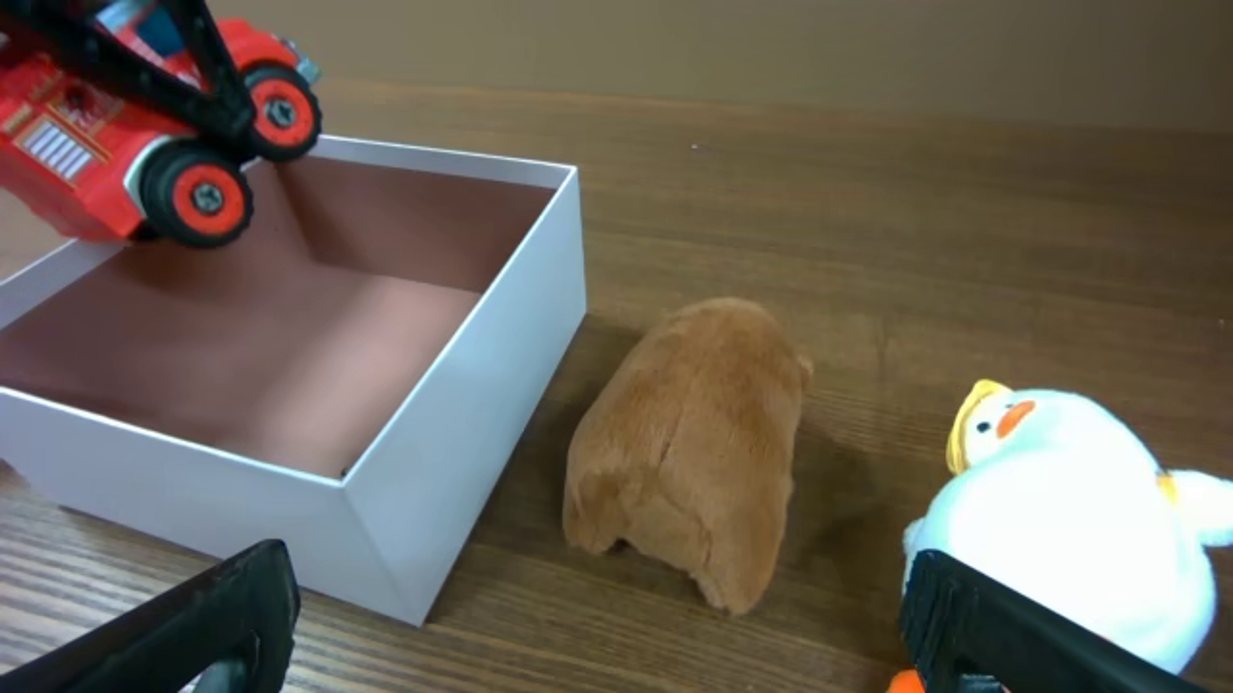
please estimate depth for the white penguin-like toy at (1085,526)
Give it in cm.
around 17.0 cm
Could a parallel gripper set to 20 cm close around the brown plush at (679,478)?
yes
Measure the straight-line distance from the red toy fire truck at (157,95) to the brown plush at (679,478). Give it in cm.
around 19.4 cm
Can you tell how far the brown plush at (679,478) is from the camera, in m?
around 0.196 m
